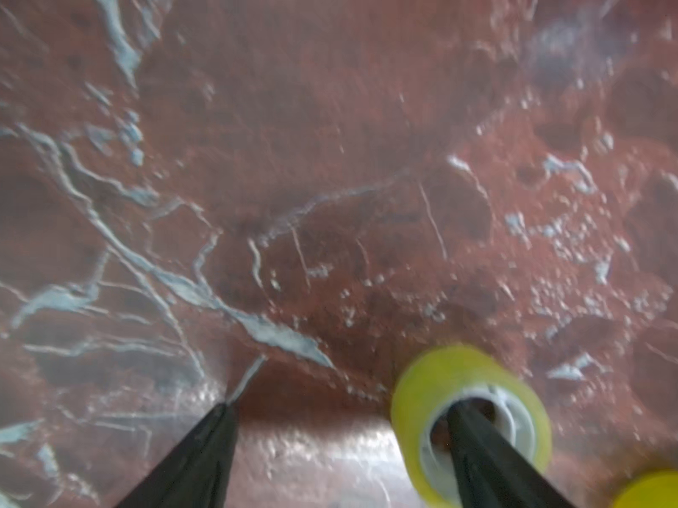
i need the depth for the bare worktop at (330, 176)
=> about 9.3 cm
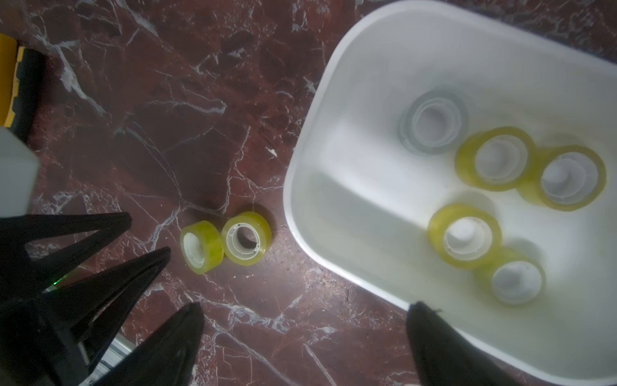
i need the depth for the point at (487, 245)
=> about 17.9 cm
